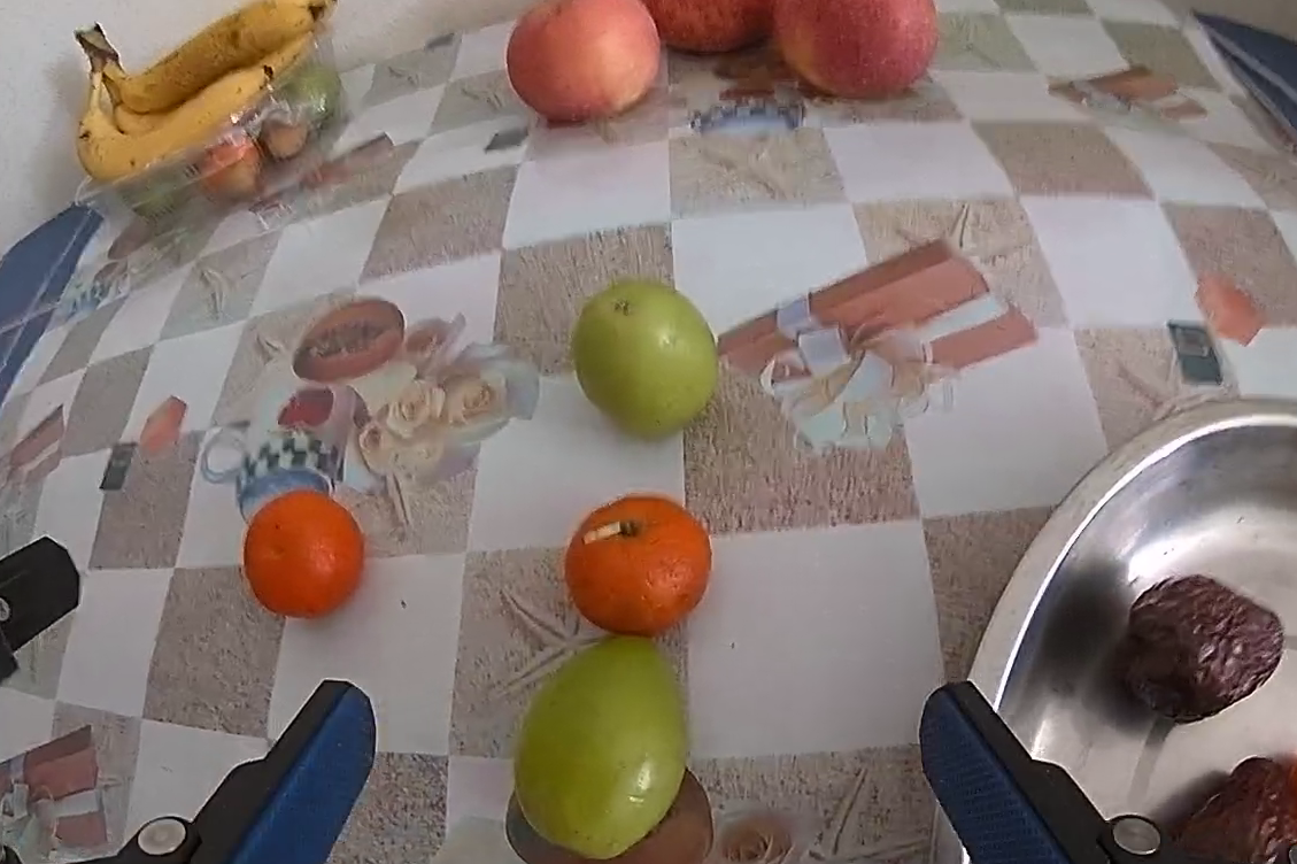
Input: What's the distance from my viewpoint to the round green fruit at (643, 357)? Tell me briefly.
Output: 17.7 centimetres or so.
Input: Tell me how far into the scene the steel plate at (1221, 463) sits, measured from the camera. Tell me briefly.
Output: 14.9 centimetres, roughly.
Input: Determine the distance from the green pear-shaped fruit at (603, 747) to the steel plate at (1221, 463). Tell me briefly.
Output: Straight line: 18.2 centimetres.
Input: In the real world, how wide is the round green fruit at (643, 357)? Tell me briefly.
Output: Maybe 4.4 centimetres.
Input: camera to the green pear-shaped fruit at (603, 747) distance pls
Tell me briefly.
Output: Looks like 14.3 centimetres.
